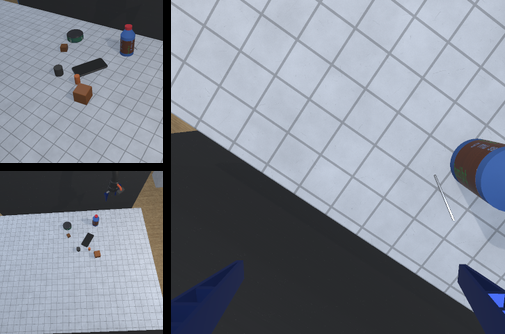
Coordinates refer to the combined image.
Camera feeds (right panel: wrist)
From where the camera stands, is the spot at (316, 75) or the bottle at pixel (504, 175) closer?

the bottle at pixel (504, 175)

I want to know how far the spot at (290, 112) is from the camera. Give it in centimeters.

36.1 cm

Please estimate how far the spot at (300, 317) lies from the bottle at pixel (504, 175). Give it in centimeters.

36.3 cm

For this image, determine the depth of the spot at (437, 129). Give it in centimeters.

35.2 cm

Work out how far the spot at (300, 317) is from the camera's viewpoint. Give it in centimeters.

44.9 cm

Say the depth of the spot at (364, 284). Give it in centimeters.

64.9 cm

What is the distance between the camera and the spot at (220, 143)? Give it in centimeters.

37.5 cm

